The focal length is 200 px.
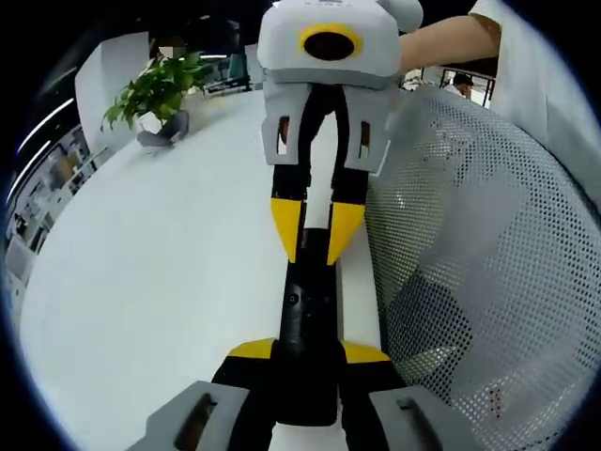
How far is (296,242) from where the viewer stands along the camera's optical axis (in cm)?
14.1

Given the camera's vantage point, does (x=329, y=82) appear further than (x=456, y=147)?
No

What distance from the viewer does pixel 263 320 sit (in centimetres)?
13.8

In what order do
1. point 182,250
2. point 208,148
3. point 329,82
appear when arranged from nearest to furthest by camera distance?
point 329,82
point 182,250
point 208,148

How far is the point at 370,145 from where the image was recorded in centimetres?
11.5

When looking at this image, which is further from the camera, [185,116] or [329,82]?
[185,116]

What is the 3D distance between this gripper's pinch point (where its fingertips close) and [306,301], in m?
0.01

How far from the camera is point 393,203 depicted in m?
0.20

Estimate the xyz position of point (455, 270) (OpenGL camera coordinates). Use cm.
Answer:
(11.2, -2.2, -12.3)

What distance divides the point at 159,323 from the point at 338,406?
157mm

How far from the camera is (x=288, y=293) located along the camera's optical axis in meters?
0.14

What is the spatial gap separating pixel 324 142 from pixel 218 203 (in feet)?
0.75

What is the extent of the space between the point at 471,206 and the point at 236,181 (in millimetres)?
275

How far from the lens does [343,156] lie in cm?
12.1

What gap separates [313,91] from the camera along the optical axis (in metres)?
0.10

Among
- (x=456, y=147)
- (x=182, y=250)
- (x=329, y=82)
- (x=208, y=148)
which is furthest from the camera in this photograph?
(x=208, y=148)

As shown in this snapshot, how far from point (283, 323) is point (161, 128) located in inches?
25.75

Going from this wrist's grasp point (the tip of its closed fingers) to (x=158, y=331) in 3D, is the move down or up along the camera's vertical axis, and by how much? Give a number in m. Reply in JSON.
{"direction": "down", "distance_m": 0.027}

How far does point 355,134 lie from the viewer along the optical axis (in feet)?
0.37

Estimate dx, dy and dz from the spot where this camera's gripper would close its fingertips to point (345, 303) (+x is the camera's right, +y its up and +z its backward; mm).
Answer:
(29, 4, -22)

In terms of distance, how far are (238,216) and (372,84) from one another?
18.2 centimetres

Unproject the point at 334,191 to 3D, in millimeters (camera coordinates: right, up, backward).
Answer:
(16, 33, -128)

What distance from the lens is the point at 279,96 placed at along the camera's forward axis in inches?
4.16

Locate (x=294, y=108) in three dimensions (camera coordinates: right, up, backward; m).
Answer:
(-0.011, 0.088, -0.109)

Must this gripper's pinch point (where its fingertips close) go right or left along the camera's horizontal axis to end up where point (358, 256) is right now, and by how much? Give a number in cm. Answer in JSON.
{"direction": "right", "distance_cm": 4.5}

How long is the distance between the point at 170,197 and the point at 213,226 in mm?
124

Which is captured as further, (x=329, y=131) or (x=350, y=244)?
(x=329, y=131)
